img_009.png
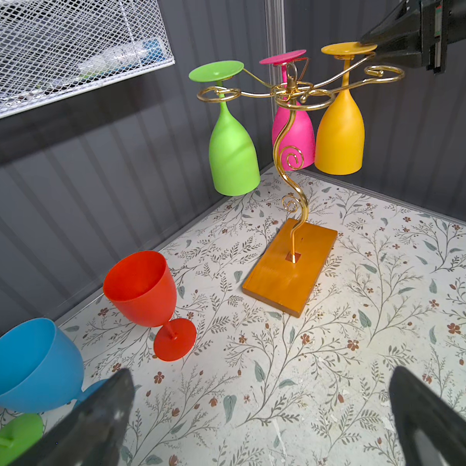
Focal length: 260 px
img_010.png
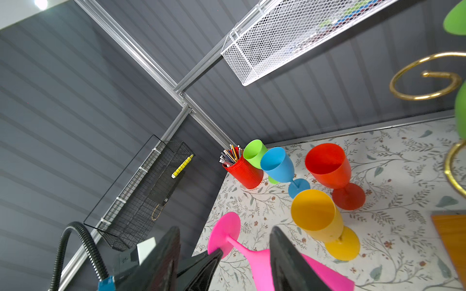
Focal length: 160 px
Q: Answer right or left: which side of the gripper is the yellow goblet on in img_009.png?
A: right
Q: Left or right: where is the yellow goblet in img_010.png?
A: right
